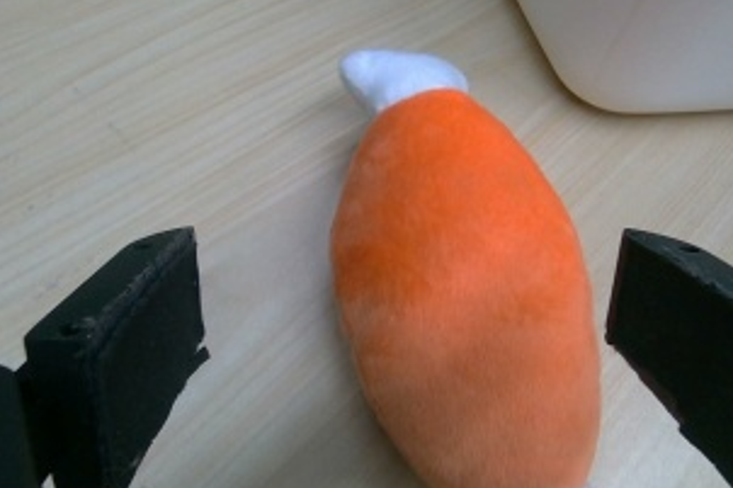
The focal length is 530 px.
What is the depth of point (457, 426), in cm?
12.6
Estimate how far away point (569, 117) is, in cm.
23.9
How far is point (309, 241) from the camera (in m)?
0.193
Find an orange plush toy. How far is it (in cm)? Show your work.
Location: (464, 290)
Edge pixels: (339, 297), (582, 270)
Size in pixels = √((582 - 339)² + (297 - 270)²) = 244 px
True size ≈ 6.8 cm
Depth = focal length × true size / size in pixels = 530 × 6.8 / 244 = 14.8 cm
